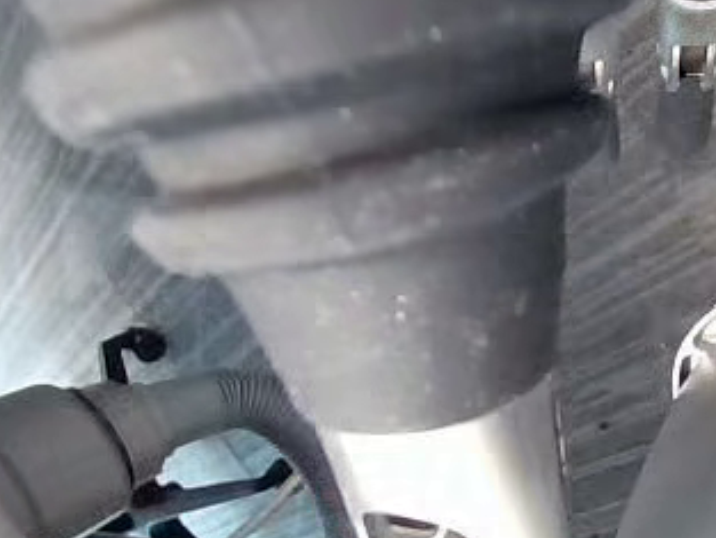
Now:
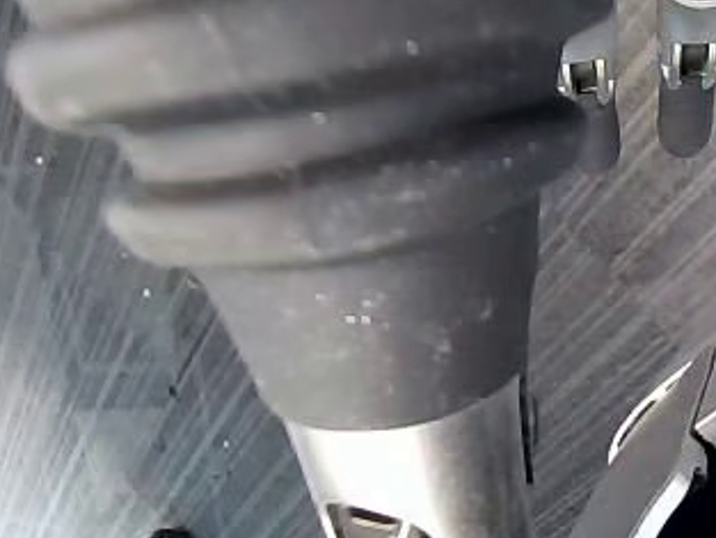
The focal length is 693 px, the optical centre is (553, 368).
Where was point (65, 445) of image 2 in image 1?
[41, 219]
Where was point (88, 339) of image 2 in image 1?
hidden
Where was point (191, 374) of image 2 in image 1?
hidden
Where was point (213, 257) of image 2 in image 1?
on the gripper
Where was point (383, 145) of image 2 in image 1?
on the gripper
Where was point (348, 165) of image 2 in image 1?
on the gripper
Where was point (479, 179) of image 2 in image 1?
on the gripper
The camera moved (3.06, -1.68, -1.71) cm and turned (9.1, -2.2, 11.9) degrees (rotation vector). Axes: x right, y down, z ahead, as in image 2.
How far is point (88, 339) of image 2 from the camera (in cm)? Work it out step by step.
Same point in image 1: hidden, so can't triangulate
Estimated depth ~ 100.1 cm
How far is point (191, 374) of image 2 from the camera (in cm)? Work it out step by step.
Same point in image 1: hidden, so can't triangulate
Estimated depth ~ 93.4 cm
